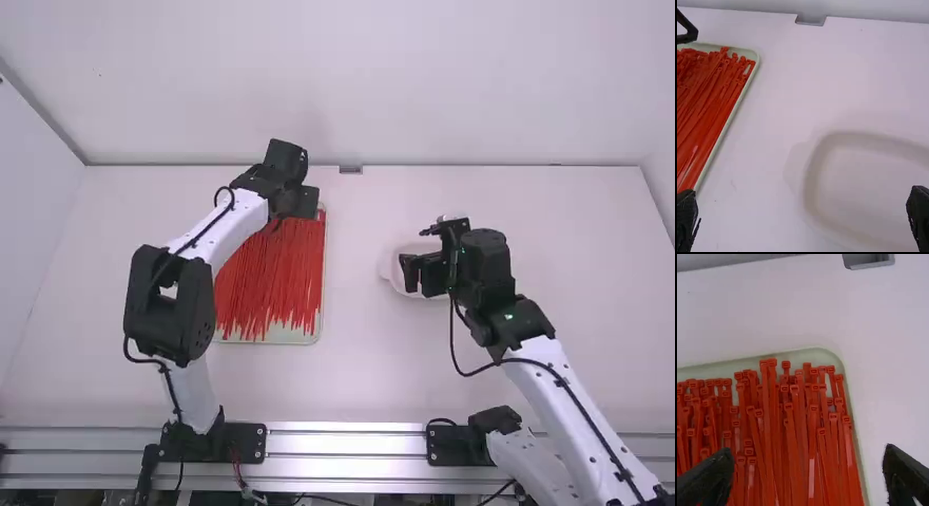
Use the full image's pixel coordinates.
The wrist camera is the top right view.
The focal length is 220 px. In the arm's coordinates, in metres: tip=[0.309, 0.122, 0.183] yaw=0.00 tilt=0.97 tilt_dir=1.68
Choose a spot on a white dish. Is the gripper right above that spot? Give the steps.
White dish: at (880, 179)
Where the gripper would land: (828, 226)
Offset right in the image ≈ 0.072 m
Offset up in the image ≈ 0.058 m
Image right, in the arm's axes = (cos(yaw), sin(yaw)) = (cos(0.00), sin(0.00)) = (1.000, 0.000)
Image up, in the arm's axes = (-sin(yaw), cos(yaw)) = (0.000, 1.000)
Move = offset right × image right + offset up × image up = 0.072 × (1.000, 0.000) + 0.058 × (0.000, 1.000) = (0.072, 0.058) m
Target = tip + move = (0.309, 0.122) + (0.072, 0.058) = (0.381, 0.180) m
Distance to move = √(0.072² + 0.058²) = 0.092 m
Lined up (within 0.02 m)? 0.092 ≥ 0.02, so no
